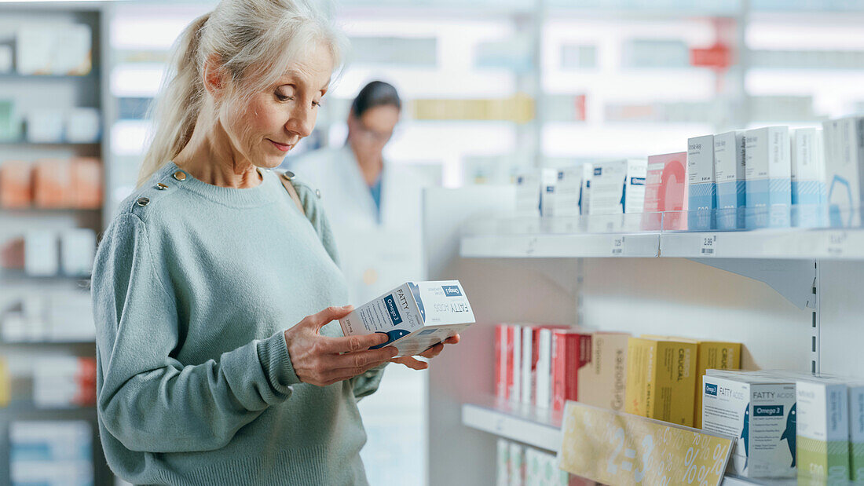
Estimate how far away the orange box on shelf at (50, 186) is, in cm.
445.3
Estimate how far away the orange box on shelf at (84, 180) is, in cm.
446.9
